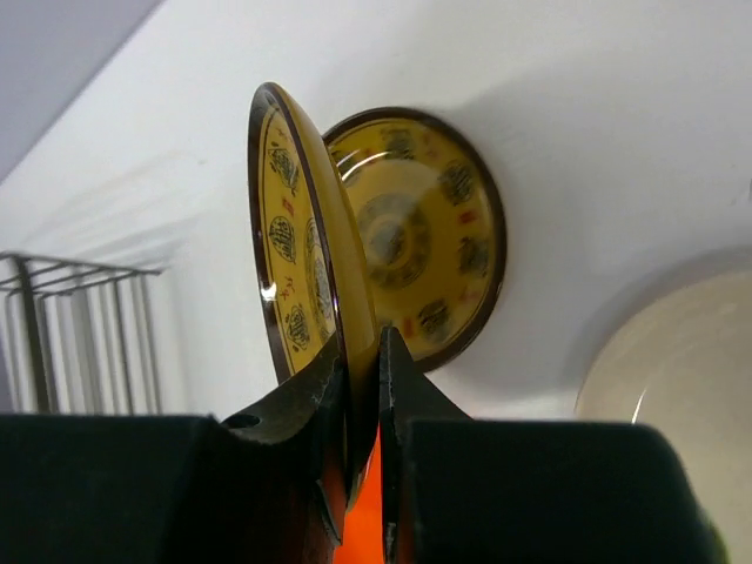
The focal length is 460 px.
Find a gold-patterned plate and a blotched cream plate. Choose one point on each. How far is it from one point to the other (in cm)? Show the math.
Gold-patterned plate: pixel (421, 188), depth ≈ 25.5 cm
Blotched cream plate: pixel (672, 373), depth ≈ 19.7 cm
Gap across the image ≈ 13.8 cm
Depth gap = 25.5 - 19.7 = 5.8 cm
Total distance = √(gap across the image² + depth gap²) = √(13.8² + 5.8²) = 15.0 cm
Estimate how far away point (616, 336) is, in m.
0.21
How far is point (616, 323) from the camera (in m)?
0.21
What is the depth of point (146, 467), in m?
0.03
